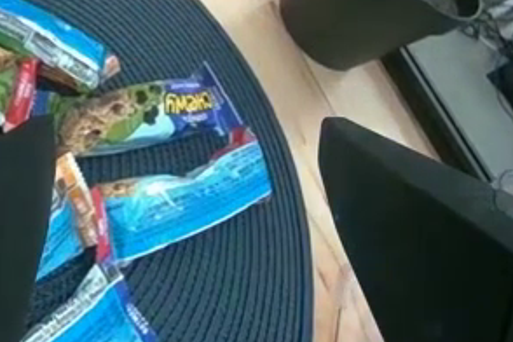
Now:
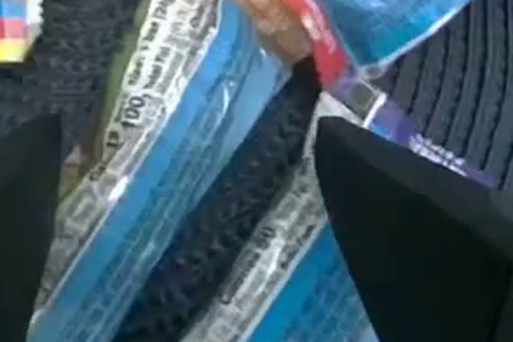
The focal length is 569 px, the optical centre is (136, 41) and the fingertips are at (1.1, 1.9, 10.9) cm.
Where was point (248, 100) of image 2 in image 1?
[60, 253]
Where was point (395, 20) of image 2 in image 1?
[138, 239]
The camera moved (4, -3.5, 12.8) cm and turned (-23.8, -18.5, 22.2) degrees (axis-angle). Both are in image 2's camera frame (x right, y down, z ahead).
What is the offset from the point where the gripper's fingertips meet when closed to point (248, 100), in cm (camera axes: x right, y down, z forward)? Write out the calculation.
In image 1: (60, 253)
Lens distortion: small
With the camera's turn undone = (60, 253) rotated by (23.8, 18.5, -22.2) degrees = (281, -10)
Disparity in y = -10 − 100 = -110 px
Pixels from centre = -10 − 41 = -51 px
Depth = (focal length × move down − pixels from centre × move ahead) / disparity = (569 × (-3.5) − (-51) × 12.8) / (-110) = (-1991.5 − (-652.8)) / (-110) = -1338.7 / (-110) = 12.2 cm
Right of the camera = (x − centre x) × depth / focal length = (248 − 136) × 12.2 / 569 = 2.4 cm
Down from the camera = (y − centre y) × depth / focal length = (100 − 41) × 12.2 / 569 = 1.3 cm
Offset = (right, down, depth) − fingertips = (2.4, 1.3, 12.2) − (1.1, 1.9, 10.9) = (1.3, -0.6, 1.3) cm
Would the fingertips close on that exact spot? maybe
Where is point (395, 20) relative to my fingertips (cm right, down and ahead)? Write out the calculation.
In image 1: (138, 239)
Lens distortion: small
With the camera's turn undone = (138, 239) rotated by (23.8, 18.5, -22.2) degrees = (353, -49)
Disparity in y = -49 − 20 = -69 px
Pixels from centre = -49 − 41 = -90 px
Depth = (focal length × move down − pixels from centre × move ahead) / disparity = (569 × (-3.5) − (-90) × 12.8) / (-69) = (-1991.5 − (-1152)) / (-69) = -839.5 / (-69) = 12.2 cm
Right of the camera = (x − centre x) × depth / focal length = (395 − 136) × 12.2 / 569 = 5.6 cm
Down from the camera = (y − centre y) × depth / focal length = (20 − 41) × 12.2 / 569 = -0.5 cm
Offset = (right, down, depth) − fingertips = (5.6, -0.5, 12.2) − (1.1, 1.9, 10.9) = (4.5, -2.4, 1.3) cm
Would the fingertips close on that exact spot? no
